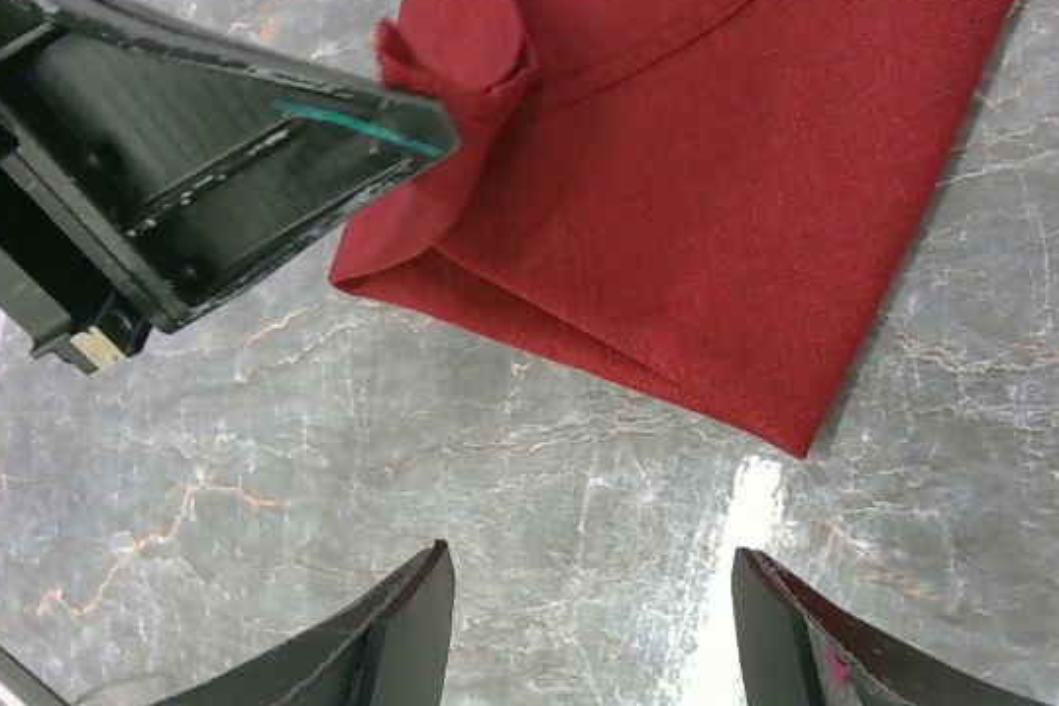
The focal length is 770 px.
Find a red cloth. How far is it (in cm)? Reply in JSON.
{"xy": [676, 207], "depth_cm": 28.9}
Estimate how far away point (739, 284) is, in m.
0.274
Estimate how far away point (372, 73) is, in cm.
38.5
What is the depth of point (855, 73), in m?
0.258
